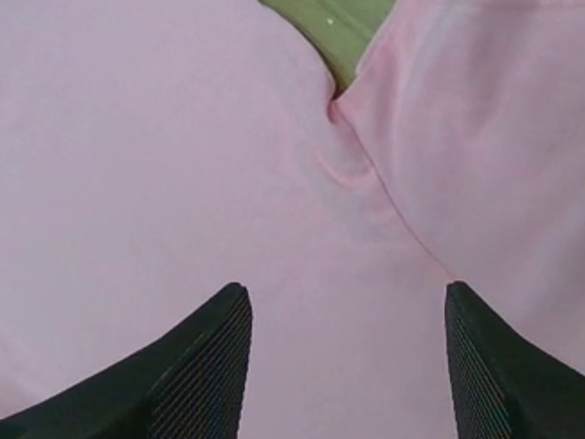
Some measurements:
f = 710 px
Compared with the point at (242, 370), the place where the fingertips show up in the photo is higher.
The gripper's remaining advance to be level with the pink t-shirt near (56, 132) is 182 millimeters.
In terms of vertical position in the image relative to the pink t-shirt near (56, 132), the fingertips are further down.
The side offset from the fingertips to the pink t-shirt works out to 154 millimeters to the left.
